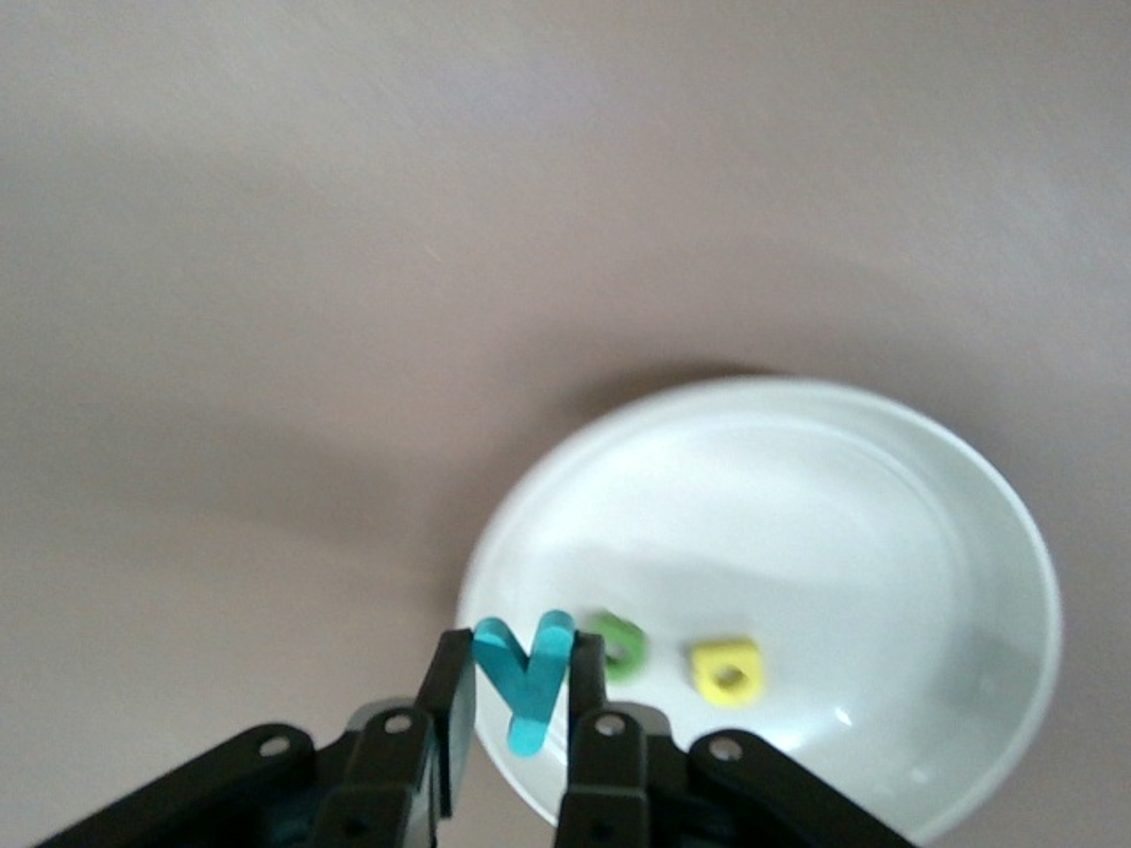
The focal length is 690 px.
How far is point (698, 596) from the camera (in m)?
0.25
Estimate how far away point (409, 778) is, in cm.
10.4
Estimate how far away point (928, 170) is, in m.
0.20
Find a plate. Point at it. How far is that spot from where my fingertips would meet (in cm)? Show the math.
Where the fingertips would meet: at (524, 675), depth ≈ 16.4 cm
Plate: at (799, 516), depth ≈ 23.4 cm
Forward = object depth − fingertip depth = 23.4 − 16.4 = 7.0 cm
Right of the fingertips ≈ 8.9 cm
Down from the fingertips ≈ -2.9 cm
Distance = √(forward² + right² + down²) = √(7.0² + 8.9² + (-2.9)²) = 11.7 cm
